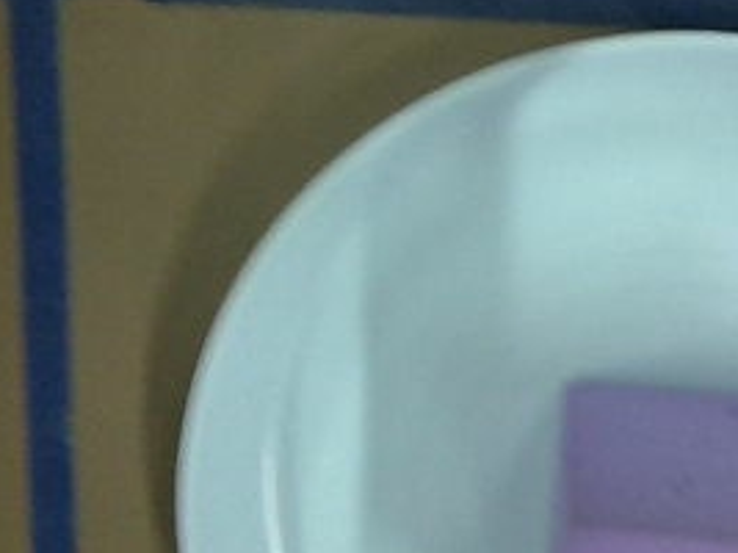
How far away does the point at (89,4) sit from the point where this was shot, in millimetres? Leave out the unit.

255

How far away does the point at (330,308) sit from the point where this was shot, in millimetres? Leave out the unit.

257

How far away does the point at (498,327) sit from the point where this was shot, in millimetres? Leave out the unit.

255

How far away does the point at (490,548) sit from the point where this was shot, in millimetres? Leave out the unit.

270

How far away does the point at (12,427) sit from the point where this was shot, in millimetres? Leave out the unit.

283

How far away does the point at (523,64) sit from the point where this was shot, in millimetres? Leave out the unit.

233

